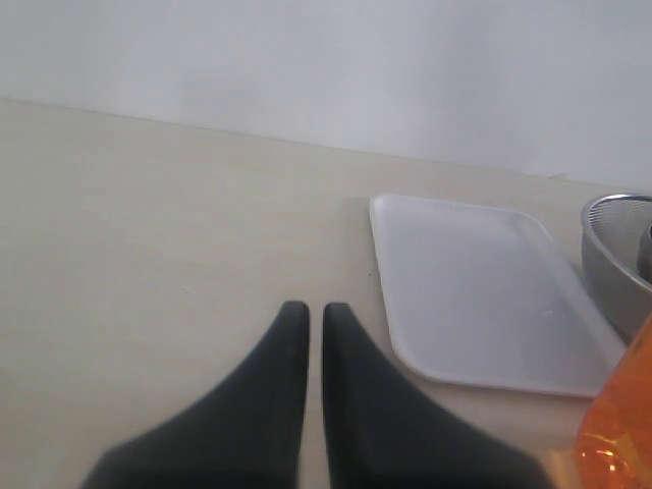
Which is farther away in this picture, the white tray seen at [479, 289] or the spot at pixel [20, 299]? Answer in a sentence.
Given the white tray seen at [479, 289] and the spot at pixel [20, 299], the farther one from the lens is the white tray seen at [479, 289].

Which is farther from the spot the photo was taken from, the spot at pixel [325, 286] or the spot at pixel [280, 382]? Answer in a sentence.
Checking the spot at pixel [325, 286] against the spot at pixel [280, 382], the farther from the camera turns out to be the spot at pixel [325, 286].

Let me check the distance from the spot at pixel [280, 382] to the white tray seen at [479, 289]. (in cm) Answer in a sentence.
The estimated distance from the white tray seen at [479, 289] to the spot at pixel [280, 382] is 39.9 cm.

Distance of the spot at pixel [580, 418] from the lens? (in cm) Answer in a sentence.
In this image, the depth of the spot at pixel [580, 418] is roughly 34.1 cm.

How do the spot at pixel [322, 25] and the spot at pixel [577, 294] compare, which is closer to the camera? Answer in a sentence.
Looking at the spot at pixel [322, 25] and the spot at pixel [577, 294], what sits nearer the lens is the spot at pixel [577, 294].

